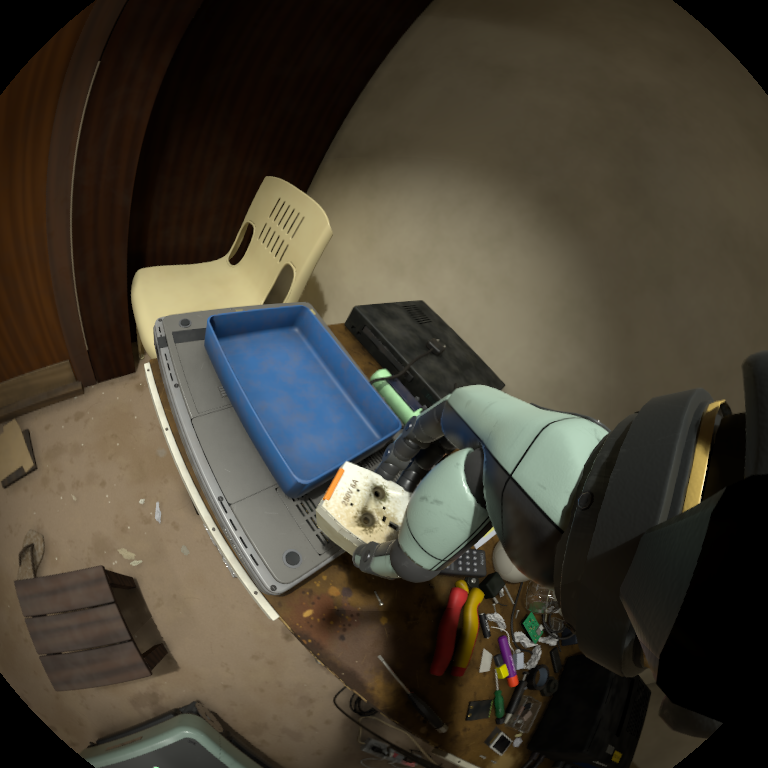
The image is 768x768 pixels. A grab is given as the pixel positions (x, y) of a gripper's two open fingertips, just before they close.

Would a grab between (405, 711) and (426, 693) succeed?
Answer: Yes

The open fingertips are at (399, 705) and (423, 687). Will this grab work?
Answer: Yes

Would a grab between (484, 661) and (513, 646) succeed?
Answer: Yes

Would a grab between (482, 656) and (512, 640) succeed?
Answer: Yes

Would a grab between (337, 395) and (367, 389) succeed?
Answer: Yes

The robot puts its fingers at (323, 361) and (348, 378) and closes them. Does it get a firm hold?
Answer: No

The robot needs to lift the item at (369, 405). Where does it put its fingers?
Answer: [[217, 417], [255, 393]]

